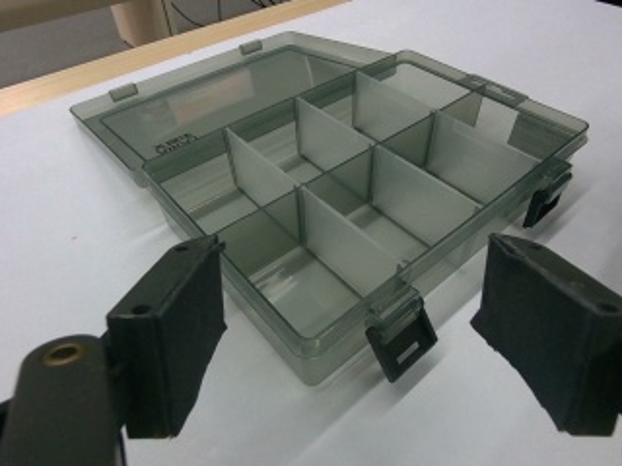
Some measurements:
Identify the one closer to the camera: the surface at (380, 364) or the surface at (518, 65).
The surface at (380, 364)
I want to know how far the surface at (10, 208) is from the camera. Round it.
About 10 inches
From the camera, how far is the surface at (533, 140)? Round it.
About 9 inches
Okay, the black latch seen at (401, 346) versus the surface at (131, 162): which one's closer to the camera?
The black latch seen at (401, 346)
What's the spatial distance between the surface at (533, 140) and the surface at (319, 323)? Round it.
About 6 inches
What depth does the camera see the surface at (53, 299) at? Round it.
About 8 inches
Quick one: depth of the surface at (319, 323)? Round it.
About 7 inches
